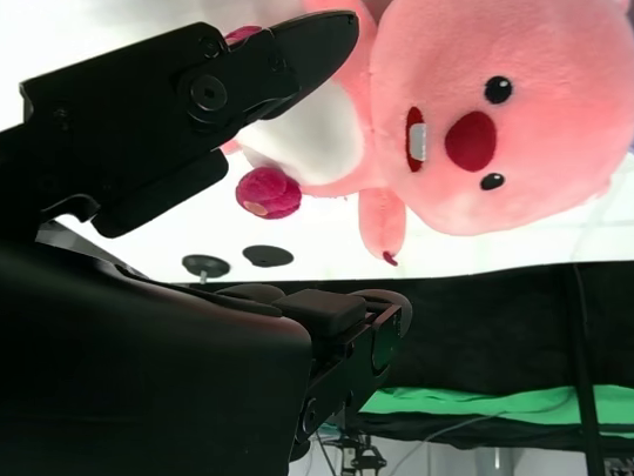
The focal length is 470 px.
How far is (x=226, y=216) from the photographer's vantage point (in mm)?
401

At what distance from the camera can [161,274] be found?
525mm

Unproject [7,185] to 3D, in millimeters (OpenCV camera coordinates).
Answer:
(-44, -8, 66)

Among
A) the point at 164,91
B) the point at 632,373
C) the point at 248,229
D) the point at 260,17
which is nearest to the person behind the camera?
the point at 164,91

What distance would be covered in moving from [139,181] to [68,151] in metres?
0.012

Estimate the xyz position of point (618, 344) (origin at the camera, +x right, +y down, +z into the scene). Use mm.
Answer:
(454, 161, 689)

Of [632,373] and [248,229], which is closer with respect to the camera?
[248,229]

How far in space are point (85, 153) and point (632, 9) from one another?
0.248 m

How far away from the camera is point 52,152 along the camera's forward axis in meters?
0.069

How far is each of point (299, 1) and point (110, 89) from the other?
6.70 inches

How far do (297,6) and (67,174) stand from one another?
0.596ft

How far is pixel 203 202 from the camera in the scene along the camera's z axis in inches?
15.12

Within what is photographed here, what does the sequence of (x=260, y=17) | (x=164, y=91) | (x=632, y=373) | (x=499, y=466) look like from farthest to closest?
1. (x=499, y=466)
2. (x=632, y=373)
3. (x=260, y=17)
4. (x=164, y=91)

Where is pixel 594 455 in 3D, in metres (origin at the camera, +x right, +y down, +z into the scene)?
(0.402, 0.315, 0.663)

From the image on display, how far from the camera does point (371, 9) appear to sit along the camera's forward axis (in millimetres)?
220

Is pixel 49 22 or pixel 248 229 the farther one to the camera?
pixel 248 229

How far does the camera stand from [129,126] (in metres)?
0.076

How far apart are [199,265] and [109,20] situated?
0.981 feet

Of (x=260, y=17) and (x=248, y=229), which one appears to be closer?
(x=260, y=17)

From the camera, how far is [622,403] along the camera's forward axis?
701mm

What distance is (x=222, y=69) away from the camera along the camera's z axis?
0.086m

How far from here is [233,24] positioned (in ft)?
0.752

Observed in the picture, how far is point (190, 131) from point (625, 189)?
0.352 meters
